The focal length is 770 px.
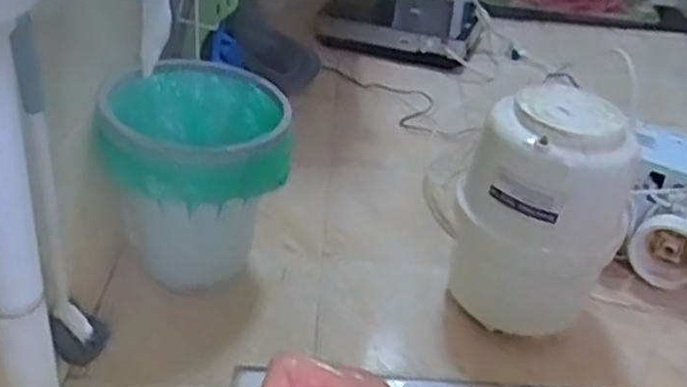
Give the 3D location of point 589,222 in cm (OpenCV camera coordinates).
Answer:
(31.8, 3.7, 98.8)

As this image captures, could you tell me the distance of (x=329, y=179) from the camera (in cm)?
146.8

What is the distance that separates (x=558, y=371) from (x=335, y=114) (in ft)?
2.381

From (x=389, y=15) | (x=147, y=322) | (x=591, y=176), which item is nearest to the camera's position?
(x=591, y=176)

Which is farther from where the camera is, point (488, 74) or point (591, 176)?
point (488, 74)

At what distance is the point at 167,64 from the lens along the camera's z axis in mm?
1157

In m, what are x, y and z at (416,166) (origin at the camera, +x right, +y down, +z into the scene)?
(0.140, -0.052, 1.478)

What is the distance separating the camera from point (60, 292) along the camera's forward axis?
0.921 meters

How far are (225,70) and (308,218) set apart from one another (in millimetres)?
303

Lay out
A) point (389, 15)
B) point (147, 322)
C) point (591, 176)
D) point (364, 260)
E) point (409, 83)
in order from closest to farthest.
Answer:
point (591, 176) < point (147, 322) < point (364, 260) < point (409, 83) < point (389, 15)

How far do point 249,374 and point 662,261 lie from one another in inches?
27.42

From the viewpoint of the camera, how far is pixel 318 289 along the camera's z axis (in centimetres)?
117.0

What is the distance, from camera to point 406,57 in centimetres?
184.1

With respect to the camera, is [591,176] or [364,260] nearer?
[591,176]

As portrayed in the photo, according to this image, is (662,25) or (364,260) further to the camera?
(662,25)

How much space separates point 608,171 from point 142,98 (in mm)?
651

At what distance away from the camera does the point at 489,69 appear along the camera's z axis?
1.858m

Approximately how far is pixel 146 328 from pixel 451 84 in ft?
3.200

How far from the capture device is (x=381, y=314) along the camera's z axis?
1158 millimetres

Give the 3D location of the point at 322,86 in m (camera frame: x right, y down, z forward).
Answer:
(-0.043, -0.221, 1.589)

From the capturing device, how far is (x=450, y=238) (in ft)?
4.339

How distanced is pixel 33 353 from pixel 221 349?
0.406 m

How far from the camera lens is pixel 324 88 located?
1592 millimetres
